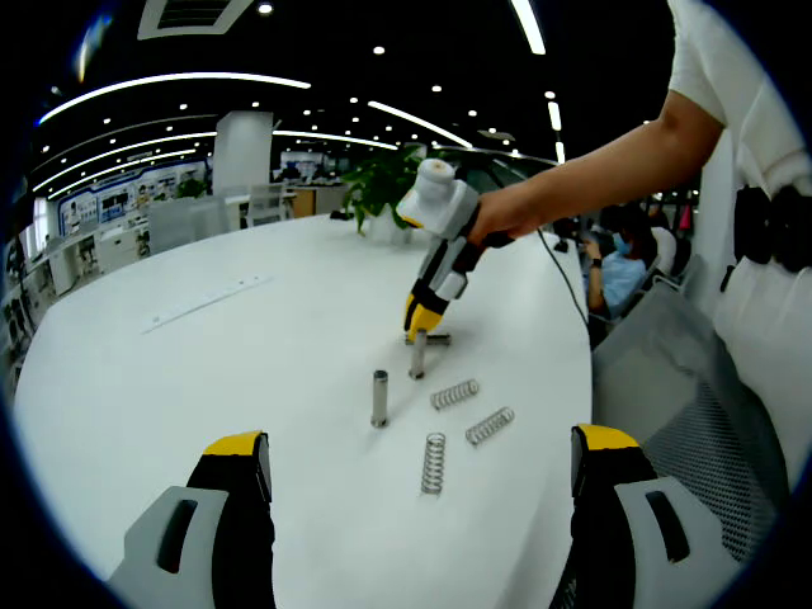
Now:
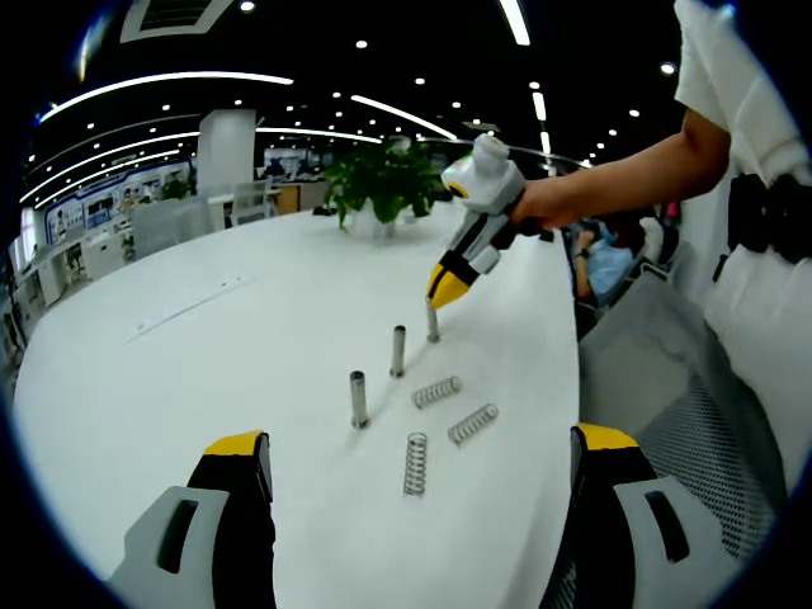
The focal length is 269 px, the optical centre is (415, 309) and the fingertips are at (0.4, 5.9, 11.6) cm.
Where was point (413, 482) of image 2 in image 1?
[431, 481]
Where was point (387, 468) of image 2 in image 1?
[404, 468]
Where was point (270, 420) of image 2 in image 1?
[280, 419]
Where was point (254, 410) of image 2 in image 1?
[267, 408]
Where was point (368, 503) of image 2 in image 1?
[384, 501]
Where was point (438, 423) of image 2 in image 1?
[456, 424]
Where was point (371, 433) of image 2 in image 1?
[389, 433]
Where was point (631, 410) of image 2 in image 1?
[642, 417]
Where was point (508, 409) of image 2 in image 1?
[522, 412]
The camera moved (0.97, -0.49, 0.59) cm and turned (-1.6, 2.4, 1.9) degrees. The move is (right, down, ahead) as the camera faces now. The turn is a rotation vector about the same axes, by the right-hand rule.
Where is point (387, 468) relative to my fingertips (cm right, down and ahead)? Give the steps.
Same point in image 1: (404, 468)
Lens distortion: too large to triangulate
Depth ≈ 18.8 cm
Right of the camera ≈ -2.3 cm
Down from the camera ≈ 12.8 cm
From the fingertips = (right, down, depth) - fingertips = (-2.3, 12.8, 18.8) - (0.4, 5.9, 11.6) = (-2.7, 6.9, 7.2) cm
Would closing now pinch that exact spot? no
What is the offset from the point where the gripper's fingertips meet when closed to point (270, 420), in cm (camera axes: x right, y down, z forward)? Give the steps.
Same point in image 1: (280, 419)
Lens distortion: too large to triangulate
Depth ≈ 21.0 cm
Right of the camera ≈ -13.6 cm
Down from the camera ≈ 10.4 cm
From the fingertips = (right, down, depth) - fingertips = (-13.6, 10.4, 21.0) - (0.4, 5.9, 11.6) = (-14.0, 4.5, 9.4) cm
Would closing now pinch that exact spot? no
